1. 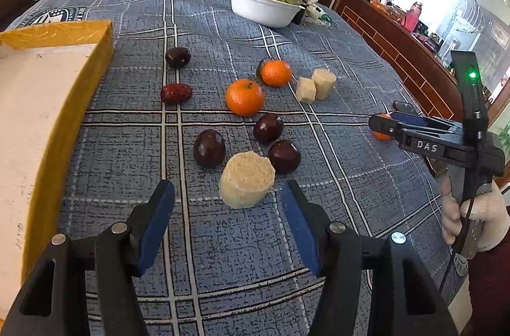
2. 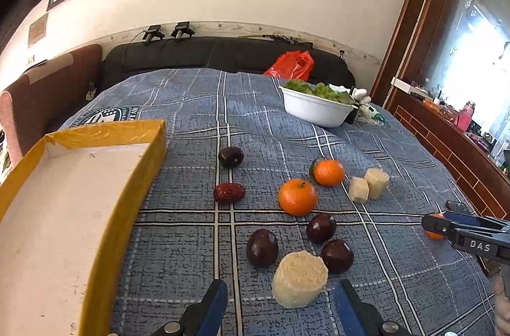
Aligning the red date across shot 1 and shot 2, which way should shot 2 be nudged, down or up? up
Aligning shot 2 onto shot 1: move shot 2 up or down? up
